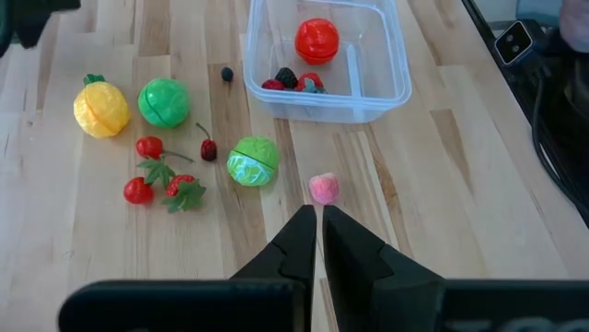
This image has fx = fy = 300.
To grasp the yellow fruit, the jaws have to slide left.
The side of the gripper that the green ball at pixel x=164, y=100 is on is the left.
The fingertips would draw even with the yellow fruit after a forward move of 195 millimetres.
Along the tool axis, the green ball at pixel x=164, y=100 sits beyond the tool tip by 209 millimetres.
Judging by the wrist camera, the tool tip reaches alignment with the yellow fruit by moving up.
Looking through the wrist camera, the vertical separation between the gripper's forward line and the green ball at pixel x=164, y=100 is 18 millimetres up.
